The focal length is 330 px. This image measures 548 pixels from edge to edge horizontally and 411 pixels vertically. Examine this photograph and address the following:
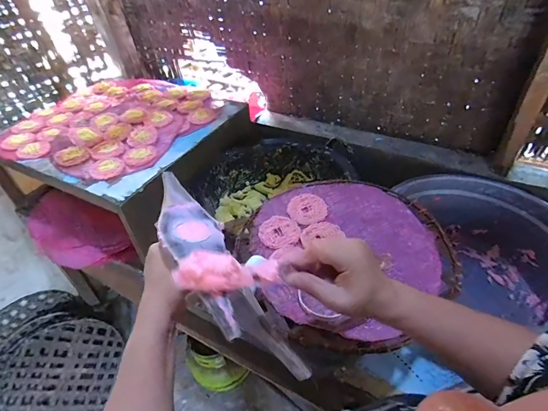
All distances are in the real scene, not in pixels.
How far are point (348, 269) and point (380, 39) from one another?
2.722 feet

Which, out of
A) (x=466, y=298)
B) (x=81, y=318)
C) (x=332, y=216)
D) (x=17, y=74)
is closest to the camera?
(x=332, y=216)

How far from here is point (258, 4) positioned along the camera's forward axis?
104.7cm

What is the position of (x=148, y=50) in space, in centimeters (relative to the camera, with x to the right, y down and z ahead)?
(-53.2, -65.9, 140.2)

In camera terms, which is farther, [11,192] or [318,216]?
[11,192]

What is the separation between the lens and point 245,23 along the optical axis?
112.0 centimetres

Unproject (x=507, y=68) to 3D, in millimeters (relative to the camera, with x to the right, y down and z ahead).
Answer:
(580, -340, 819)

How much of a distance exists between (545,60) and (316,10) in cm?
57.9

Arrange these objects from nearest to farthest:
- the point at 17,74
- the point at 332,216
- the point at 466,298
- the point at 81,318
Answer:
the point at 332,216
the point at 466,298
the point at 17,74
the point at 81,318

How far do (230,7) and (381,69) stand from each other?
21.67 inches

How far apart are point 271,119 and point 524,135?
2.489 feet

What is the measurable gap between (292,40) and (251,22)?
0.540 feet

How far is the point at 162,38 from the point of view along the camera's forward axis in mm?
1339

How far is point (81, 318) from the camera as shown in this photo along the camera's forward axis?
1.391 m

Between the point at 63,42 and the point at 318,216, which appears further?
the point at 63,42

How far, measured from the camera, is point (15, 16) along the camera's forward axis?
3.715ft

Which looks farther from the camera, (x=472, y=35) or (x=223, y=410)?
(x=223, y=410)

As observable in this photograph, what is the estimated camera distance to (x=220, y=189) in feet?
3.118

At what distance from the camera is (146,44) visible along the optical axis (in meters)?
1.387

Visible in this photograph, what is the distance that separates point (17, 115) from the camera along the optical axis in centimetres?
119.3

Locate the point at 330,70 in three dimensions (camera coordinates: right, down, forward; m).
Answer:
(0.180, -0.427, 1.046)

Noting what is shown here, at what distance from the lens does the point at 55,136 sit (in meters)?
0.904
